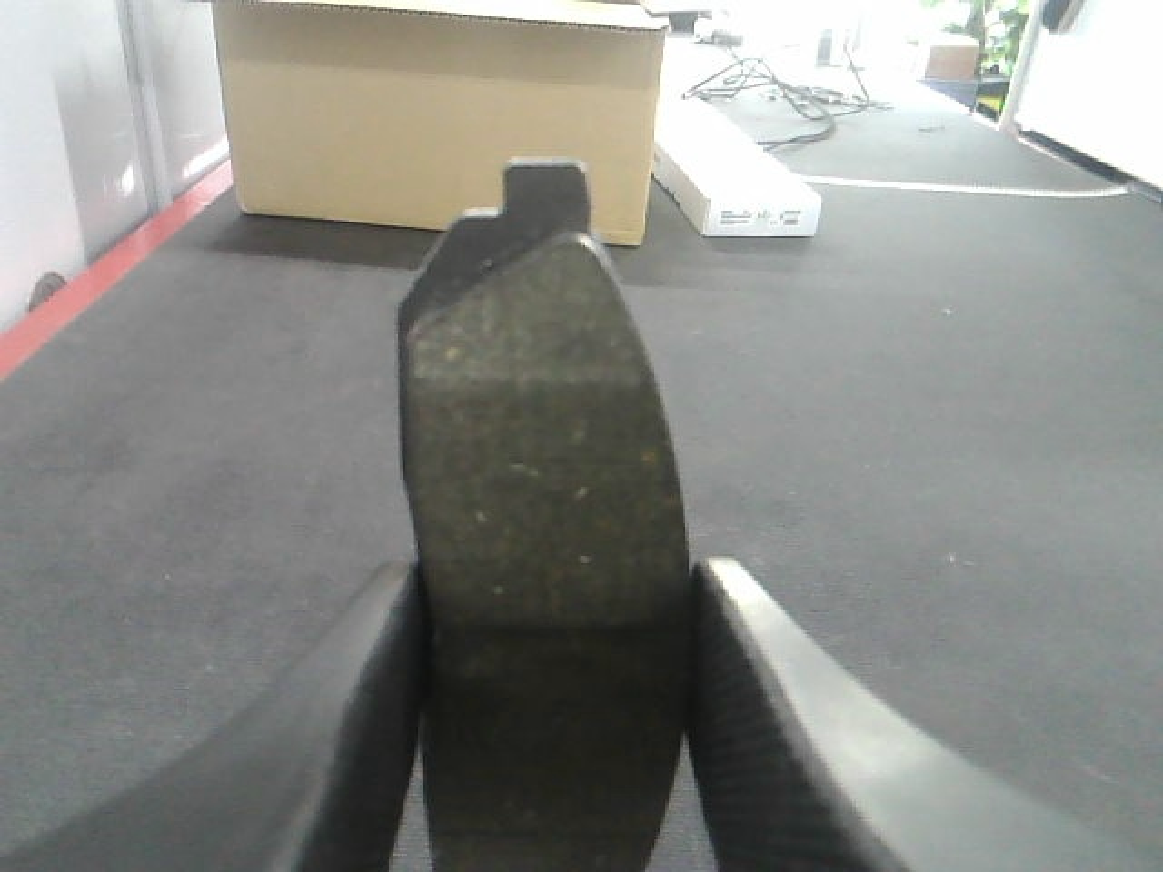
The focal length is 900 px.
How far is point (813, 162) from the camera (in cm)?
140.6
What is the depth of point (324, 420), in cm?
63.7
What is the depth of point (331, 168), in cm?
97.2
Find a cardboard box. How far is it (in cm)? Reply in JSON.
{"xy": [437, 118], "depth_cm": 93.9}
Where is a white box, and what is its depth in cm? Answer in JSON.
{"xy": [736, 182], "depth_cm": 109.2}
